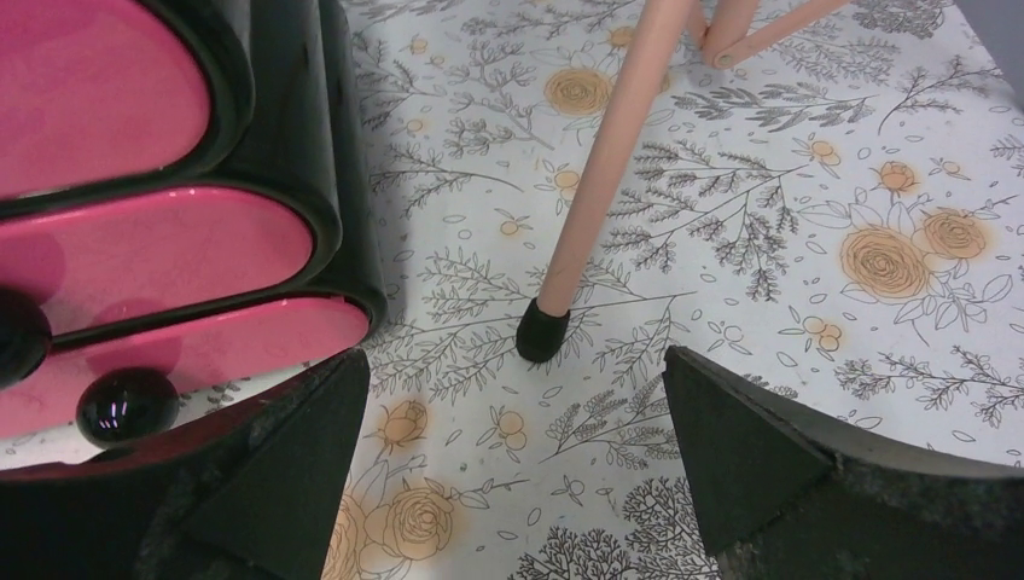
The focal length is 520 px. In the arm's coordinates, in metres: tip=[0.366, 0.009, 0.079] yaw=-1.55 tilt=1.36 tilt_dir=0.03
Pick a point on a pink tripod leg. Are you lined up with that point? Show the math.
Pink tripod leg: pixel (603, 178)
Going straight down, the gripper lands at: (523, 426)
Offset right in the image ~ 0.029 m
Offset up in the image ~ 0.061 m
Image right, in the arm's axes = (cos(yaw), sin(yaw)) = (cos(-1.55), sin(-1.55)) = (0.021, -1.000)
Image up, in the arm's axes = (-sin(yaw), cos(yaw)) = (1.000, 0.021)
Move = offset right * image right + offset up * image up = 0.029 * (0.021, -1.000) + 0.061 * (1.000, 0.021) = (0.062, -0.028) m
New position = tip + move = (0.366, 0.009) + (0.062, -0.028) = (0.428, -0.019) m
Length of the move = sqrt(0.062**2 + (-0.028)**2) = 0.068 m
Lined up (within 0.02 m)? 0.068 >= 0.02, so no
